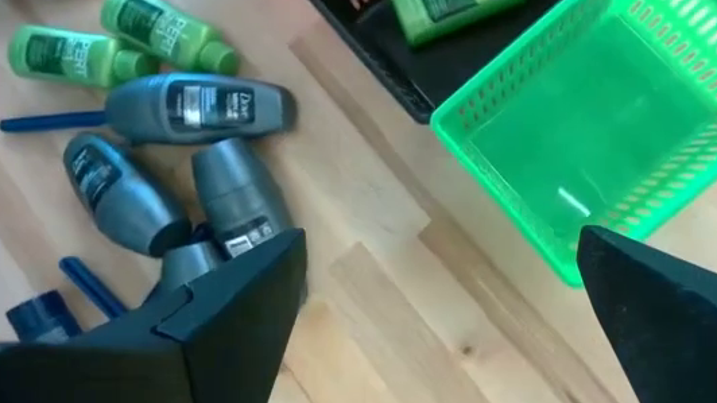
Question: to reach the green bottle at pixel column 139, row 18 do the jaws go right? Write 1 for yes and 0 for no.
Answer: 0

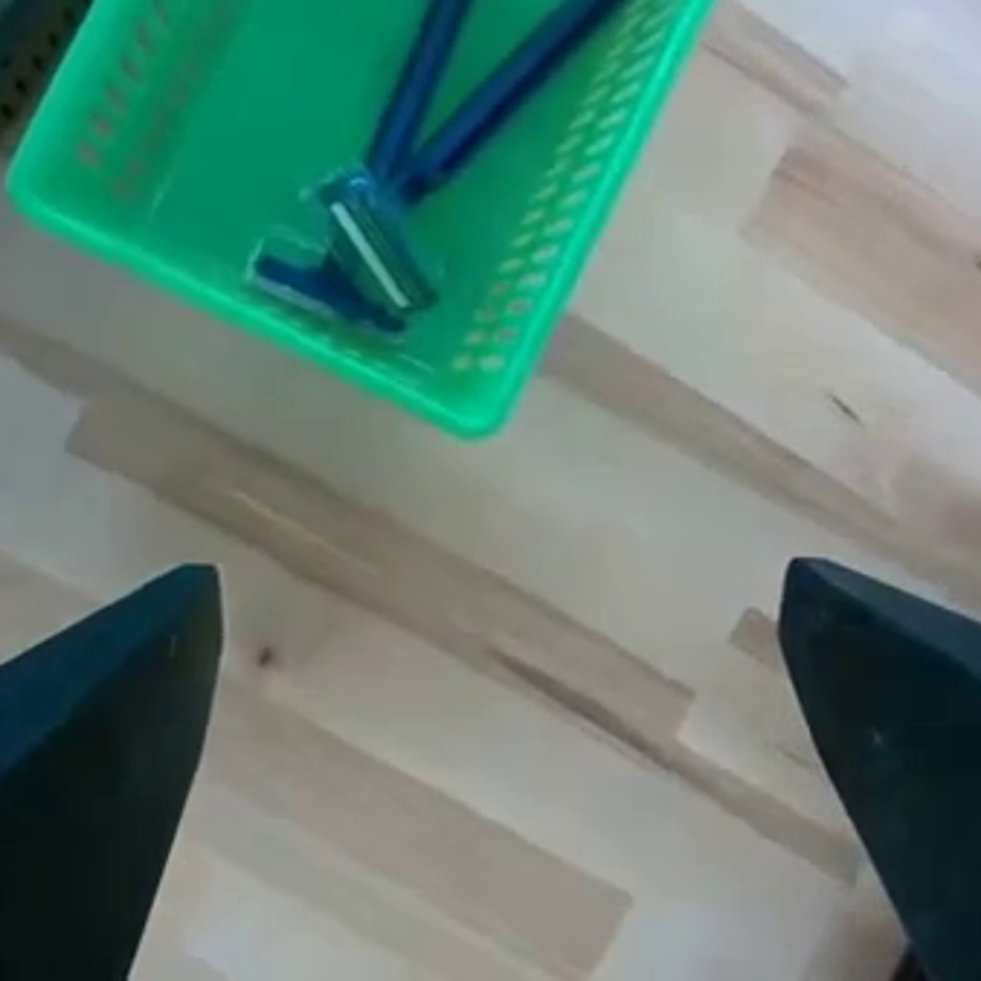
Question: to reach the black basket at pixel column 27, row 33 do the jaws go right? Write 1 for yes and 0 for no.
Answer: 0

